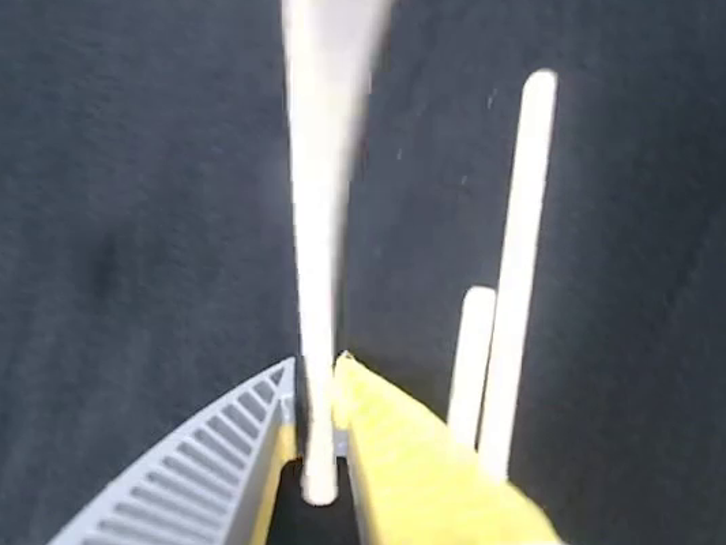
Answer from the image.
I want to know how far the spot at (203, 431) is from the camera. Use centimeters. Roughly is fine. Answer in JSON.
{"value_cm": 11}

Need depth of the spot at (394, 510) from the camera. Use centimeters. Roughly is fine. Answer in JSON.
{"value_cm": 9}

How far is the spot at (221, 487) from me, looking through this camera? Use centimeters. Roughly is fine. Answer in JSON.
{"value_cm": 9}

